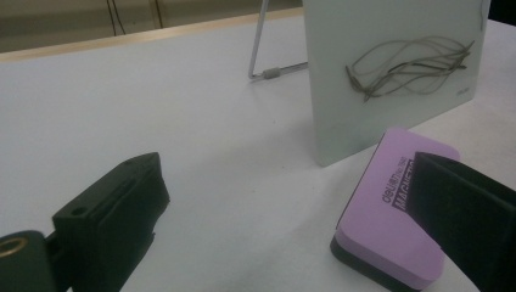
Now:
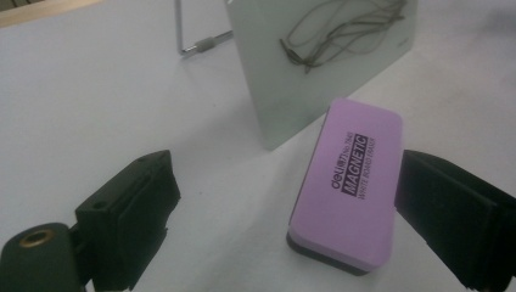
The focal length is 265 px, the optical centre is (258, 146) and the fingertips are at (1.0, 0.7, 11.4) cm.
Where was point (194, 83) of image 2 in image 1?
[258, 102]
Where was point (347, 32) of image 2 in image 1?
[407, 71]
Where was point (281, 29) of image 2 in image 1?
[348, 57]
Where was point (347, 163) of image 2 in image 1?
[399, 183]
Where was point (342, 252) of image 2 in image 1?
[389, 259]
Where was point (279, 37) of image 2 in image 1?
[345, 63]
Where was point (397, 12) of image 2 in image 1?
[458, 61]
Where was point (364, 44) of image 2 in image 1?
[423, 85]
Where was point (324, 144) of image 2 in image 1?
[377, 163]
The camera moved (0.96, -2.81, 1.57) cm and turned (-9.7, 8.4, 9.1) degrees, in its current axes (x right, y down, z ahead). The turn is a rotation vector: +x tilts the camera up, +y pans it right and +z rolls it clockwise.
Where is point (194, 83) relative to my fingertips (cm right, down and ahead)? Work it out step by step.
Same point in image 1: (258, 102)
Lens distortion: small
Corrected for the turn = (258, 102) rotated by (9.7, -8.4, -9.1) degrees = (207, 57)
Shift in y = 57 - 83 = -26 px
Pixels from centre = 57 - 146 = -89 px
Depth = (focal length * move down - pixels from centre * move ahead) / shift = (265 * (-2.81) - (-89) * 1.57) / (-26) = (-744.65 - (-139.73)) / (-26) = -604.92 / (-26) = 23.3 cm
Right of the camera = (x - centre x) * depth / focal length = (194 - 258) * 23.3 / 265 = -5.6 cm
Down from the camera = (y - centre y) * depth / focal length = (83 - 146) * 23.3 / 265 = -5.5 cm
From the fingertips = (right, down, depth) - fingertips = (-5.6, -5.5, 23.3) - (1.0, 0.7, 11.4) = (-6.6, -6.2, 11.9) cm
If I closed now, would that point be between the fingertips? no
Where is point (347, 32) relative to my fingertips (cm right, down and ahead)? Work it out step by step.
Same point in image 1: (407, 71)
Lens distortion: small
Corrected for the turn = (407, 71) rotated by (9.7, -8.4, -9.1) degrees = (351, 6)
Shift in y = 6 - 32 = -26 px
Pixels from centre = 6 - 146 = -140 px
Depth = (focal length * move down - pixels from centre * move ahead) / shift = (265 * (-2.81) - (-140) * 1.57) / (-26) = (-744.65 - (-219.8)) / (-26) = -524.85 / (-26) = 20.2 cm
Right of the camera ≈ 6.9 cm
Down from the camera ≈ -8.8 cm
From the fingertips = (right, down, depth) - fingertips = (6.9, -8.8, 20.2) - (1.0, 0.7, 11.4) = (5.9, -9.5, 8.8) cm
If I closed now, would that point be between the fingertips? no
